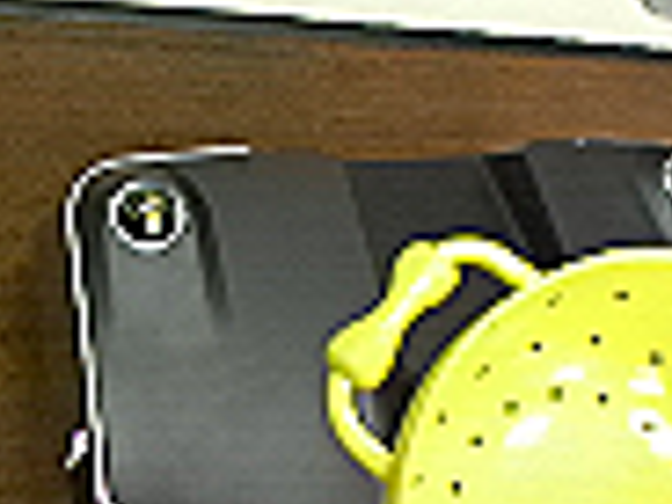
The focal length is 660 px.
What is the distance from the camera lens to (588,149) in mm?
691

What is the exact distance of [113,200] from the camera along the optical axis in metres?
0.470

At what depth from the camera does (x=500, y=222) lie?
0.661 metres

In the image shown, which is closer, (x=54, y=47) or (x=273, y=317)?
(x=273, y=317)

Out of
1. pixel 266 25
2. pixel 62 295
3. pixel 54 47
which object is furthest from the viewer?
pixel 266 25

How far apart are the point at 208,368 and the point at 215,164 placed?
167 millimetres

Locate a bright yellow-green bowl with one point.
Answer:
(631, 434)

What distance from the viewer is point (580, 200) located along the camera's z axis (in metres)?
0.654

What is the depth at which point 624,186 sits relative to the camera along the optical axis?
26.96 inches

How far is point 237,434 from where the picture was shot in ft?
1.444

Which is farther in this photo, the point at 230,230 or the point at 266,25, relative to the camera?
the point at 266,25

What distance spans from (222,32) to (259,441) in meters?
0.568

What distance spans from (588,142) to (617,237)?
0.356 feet

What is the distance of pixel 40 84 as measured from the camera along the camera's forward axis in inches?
26.39

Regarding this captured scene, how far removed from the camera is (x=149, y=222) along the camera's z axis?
18.53 inches

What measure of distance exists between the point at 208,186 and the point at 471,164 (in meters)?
0.303

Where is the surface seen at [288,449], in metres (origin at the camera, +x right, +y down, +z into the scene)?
(-0.033, 0.134, 0.447)

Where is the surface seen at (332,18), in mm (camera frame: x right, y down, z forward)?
(-7, -328, 940)
